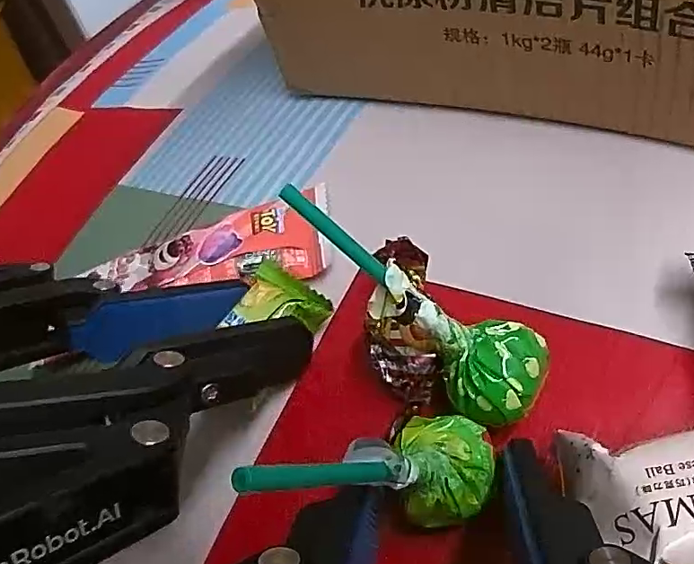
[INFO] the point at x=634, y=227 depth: 0.153 meters
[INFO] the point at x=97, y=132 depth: 0.295 meters
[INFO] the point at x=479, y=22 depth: 0.166 meters
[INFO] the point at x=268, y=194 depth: 0.209 meters
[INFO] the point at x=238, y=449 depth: 0.148 meters
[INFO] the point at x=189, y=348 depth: 0.123 meters
